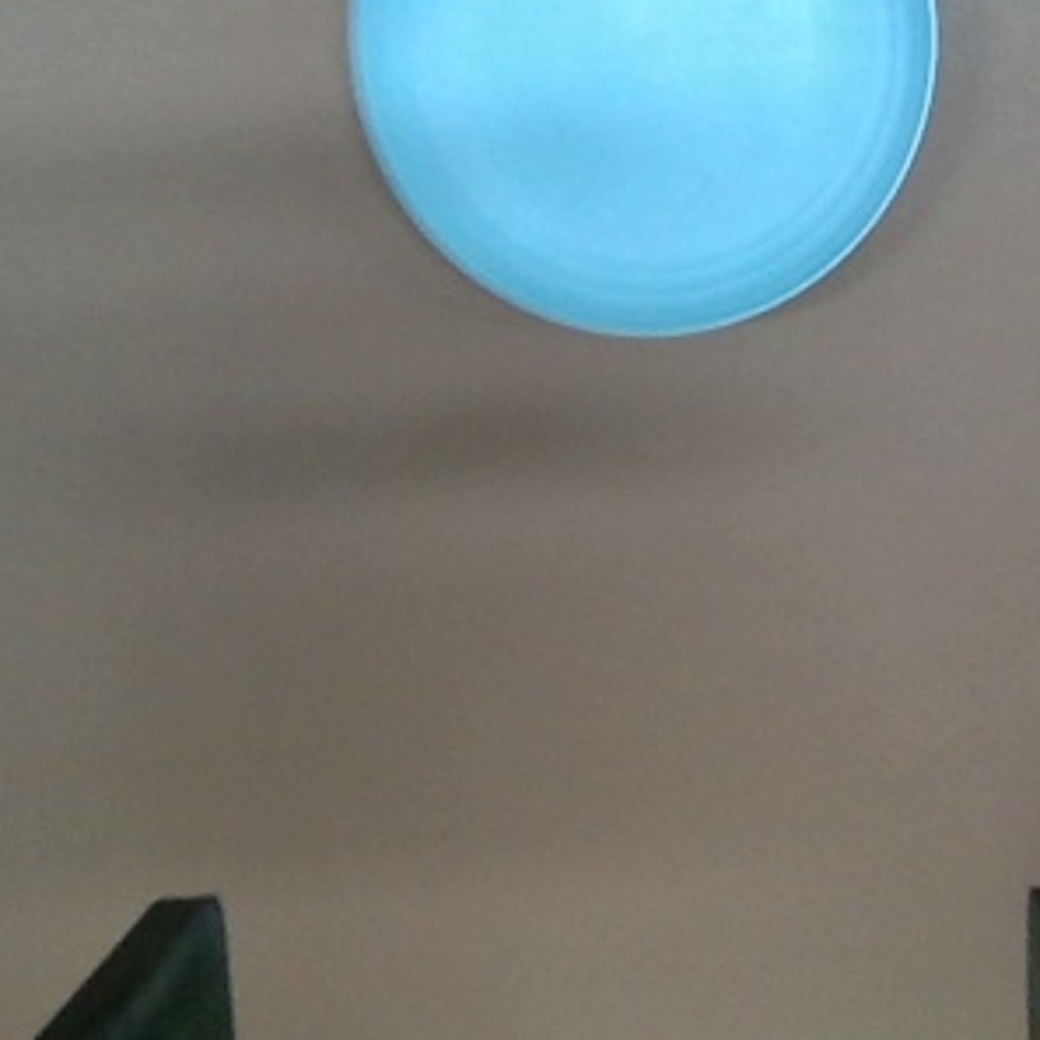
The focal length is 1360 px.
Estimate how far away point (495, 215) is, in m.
0.500
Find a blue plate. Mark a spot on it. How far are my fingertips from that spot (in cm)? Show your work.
Where the fingertips would meet: pixel (634, 908), depth ≈ 16.4 cm
Blue plate: pixel (642, 33), depth ≈ 48.3 cm
Forward = object depth - fingertip depth = 48.3 - 16.4 = 31.9 cm
Right of the fingertips ≈ -1.8 cm
Down from the fingertips ≈ -19.6 cm
Total distance = √(forward² + right² + down²) = √(31.9² + (-1.8)² + (-19.6)²) = 37.5 cm
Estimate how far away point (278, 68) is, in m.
0.490
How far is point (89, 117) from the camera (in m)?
0.496
